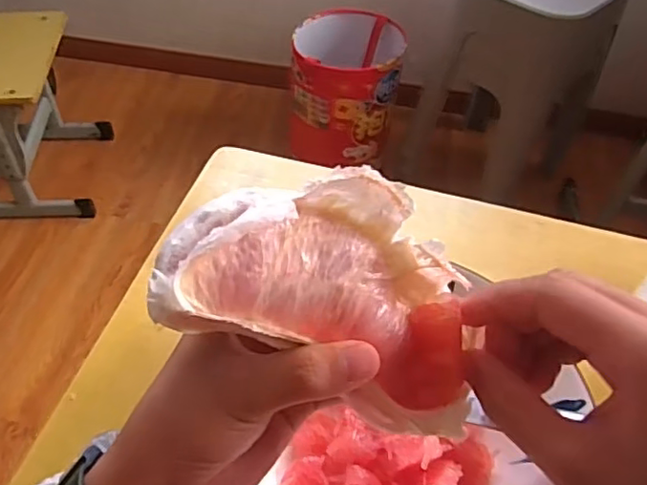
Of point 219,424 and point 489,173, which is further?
point 489,173

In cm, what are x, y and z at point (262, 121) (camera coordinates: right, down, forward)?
(-17.5, -34.4, 166.8)

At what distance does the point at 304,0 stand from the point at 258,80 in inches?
10.45

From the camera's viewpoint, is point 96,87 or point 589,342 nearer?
point 589,342

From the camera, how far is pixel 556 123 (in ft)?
4.91

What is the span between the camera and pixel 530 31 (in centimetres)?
113.6

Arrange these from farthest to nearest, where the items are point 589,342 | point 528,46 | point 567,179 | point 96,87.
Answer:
point 96,87 → point 567,179 → point 528,46 → point 589,342

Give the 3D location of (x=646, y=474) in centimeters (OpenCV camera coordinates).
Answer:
(9.2, 6.6, 17.3)

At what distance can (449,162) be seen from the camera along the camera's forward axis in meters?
1.56

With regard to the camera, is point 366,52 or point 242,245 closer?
point 242,245

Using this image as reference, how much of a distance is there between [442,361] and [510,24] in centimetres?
107.4

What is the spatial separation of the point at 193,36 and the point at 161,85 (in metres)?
0.24

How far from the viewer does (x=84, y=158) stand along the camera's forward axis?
5.265 ft

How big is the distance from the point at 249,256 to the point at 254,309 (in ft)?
0.06

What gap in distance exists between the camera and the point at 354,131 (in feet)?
4.54

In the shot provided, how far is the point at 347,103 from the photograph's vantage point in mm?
1337

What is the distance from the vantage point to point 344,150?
140.5cm

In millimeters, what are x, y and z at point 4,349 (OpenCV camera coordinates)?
(-675, 227, 1208)

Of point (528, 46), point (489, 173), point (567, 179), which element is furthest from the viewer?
point (567, 179)

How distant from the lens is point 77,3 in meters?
1.62

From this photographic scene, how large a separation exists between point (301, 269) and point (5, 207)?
144.8 cm

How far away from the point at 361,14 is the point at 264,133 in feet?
1.39

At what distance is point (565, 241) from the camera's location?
1.546 ft
